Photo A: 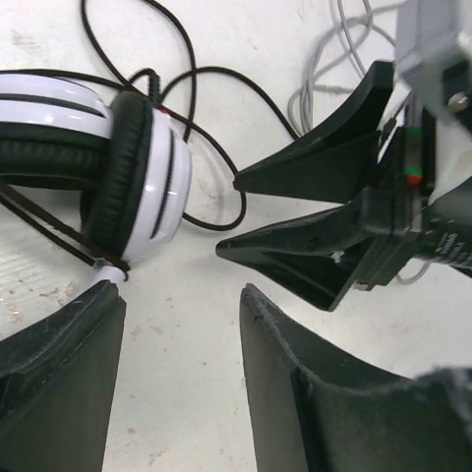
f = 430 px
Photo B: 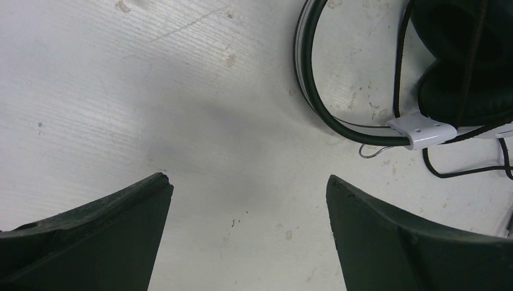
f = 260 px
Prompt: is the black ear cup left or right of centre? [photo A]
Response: Left

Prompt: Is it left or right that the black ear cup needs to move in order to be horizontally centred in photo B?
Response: Left

